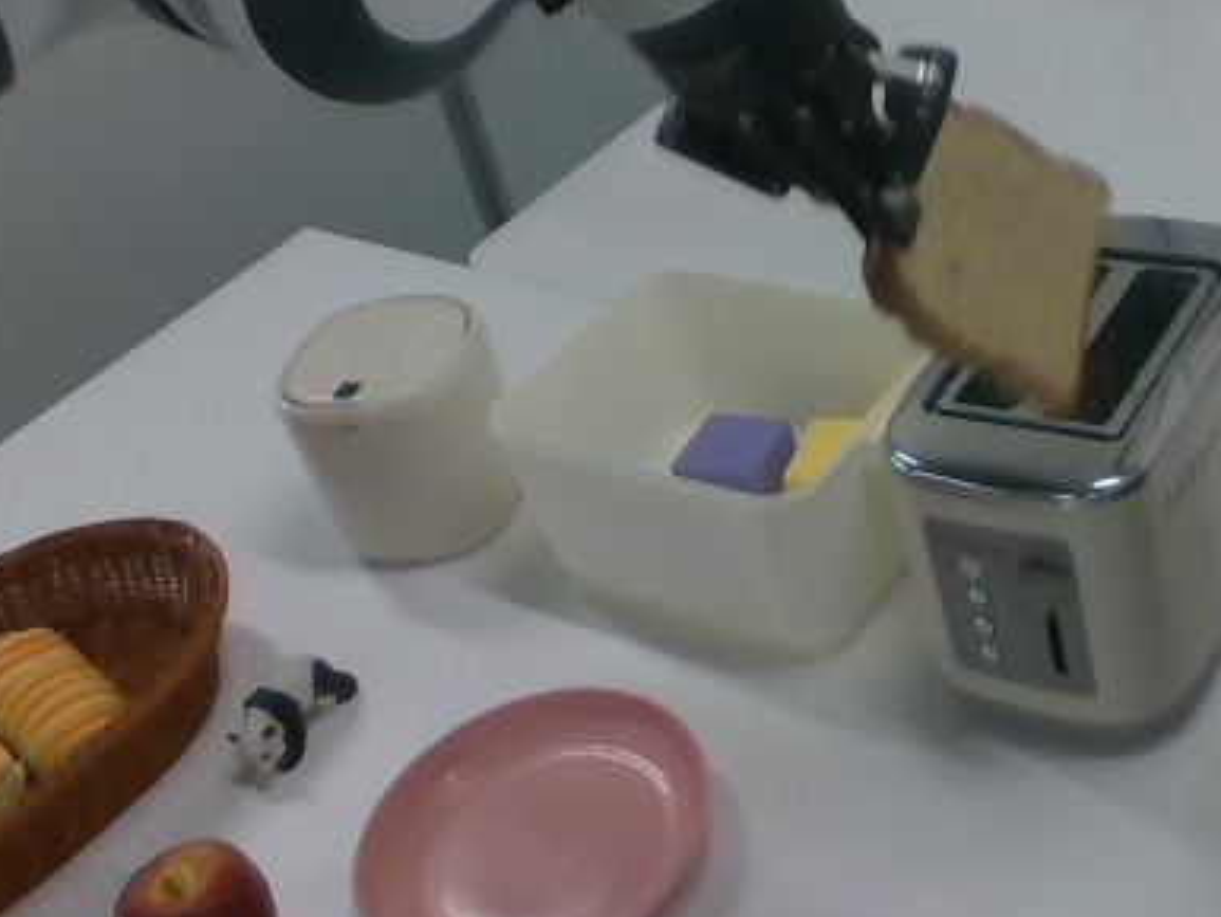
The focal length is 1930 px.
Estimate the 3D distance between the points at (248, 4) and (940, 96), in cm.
26.4
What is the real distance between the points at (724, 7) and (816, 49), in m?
0.04
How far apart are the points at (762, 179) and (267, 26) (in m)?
0.27
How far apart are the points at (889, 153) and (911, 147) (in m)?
0.02
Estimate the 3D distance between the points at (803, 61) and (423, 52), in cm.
16.8
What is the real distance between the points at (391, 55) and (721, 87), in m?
0.16
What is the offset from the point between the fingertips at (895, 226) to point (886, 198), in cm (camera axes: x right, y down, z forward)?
-0.6, -1.0, -3.1
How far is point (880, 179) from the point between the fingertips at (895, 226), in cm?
4.8
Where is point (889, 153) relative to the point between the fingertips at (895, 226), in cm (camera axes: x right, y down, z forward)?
-0.5, -2.6, -5.2
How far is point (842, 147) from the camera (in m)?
0.73
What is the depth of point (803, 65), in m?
0.68
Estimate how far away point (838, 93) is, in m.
0.71
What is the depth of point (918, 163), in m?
0.74
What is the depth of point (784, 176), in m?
0.76
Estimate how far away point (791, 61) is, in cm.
67.8
